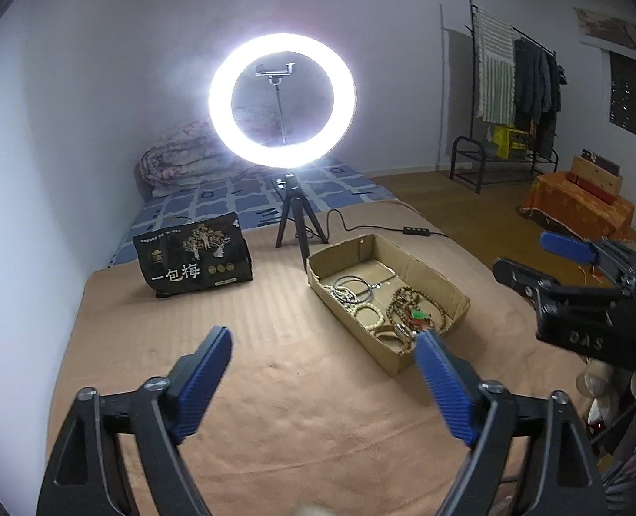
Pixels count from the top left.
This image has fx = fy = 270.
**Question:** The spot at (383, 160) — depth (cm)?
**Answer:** It's about 196.2 centimeters away.

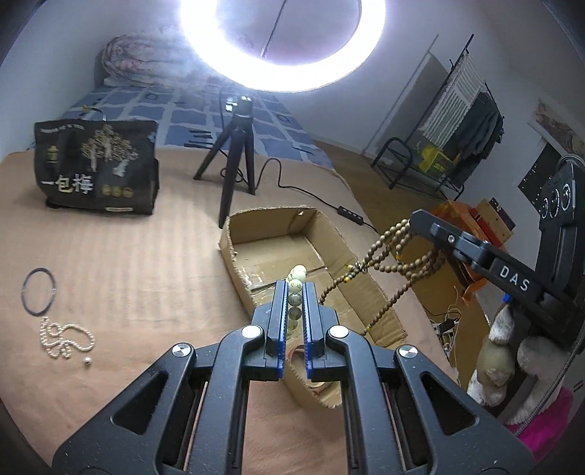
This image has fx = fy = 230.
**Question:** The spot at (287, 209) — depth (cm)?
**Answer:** It's about 34.2 centimeters away.

